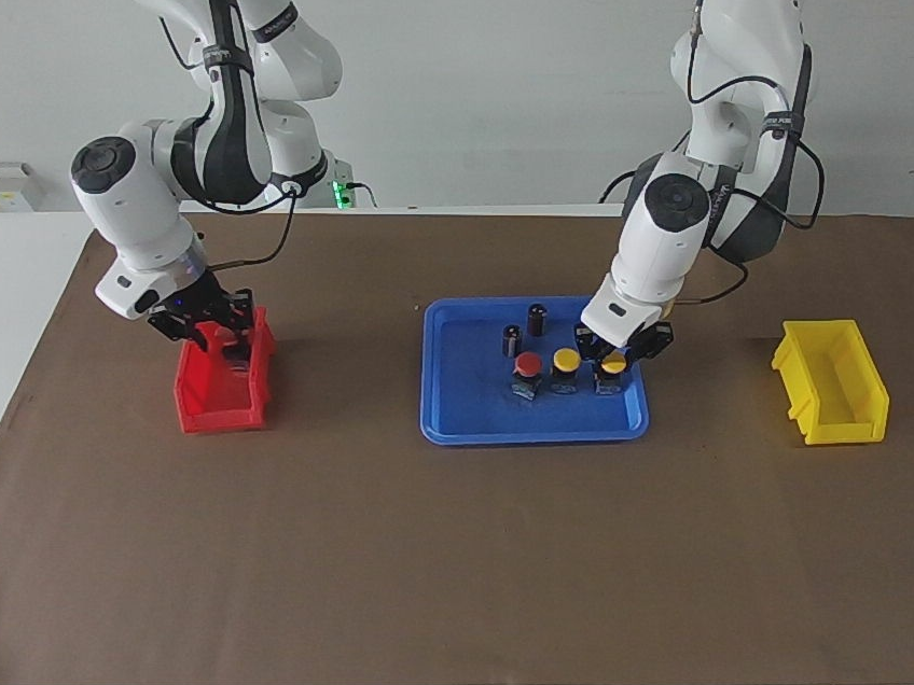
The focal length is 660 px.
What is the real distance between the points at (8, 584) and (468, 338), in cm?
69.2
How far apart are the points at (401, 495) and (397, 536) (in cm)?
5.8
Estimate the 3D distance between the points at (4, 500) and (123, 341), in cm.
27.5
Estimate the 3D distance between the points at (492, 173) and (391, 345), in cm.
103.6
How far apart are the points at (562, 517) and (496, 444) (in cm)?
14.0
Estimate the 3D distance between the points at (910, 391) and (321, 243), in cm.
100.8
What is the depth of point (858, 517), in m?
0.908
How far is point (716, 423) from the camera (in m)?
0.994
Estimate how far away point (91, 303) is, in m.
1.105
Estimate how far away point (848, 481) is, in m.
0.941
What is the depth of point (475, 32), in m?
1.615
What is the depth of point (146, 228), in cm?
72.8
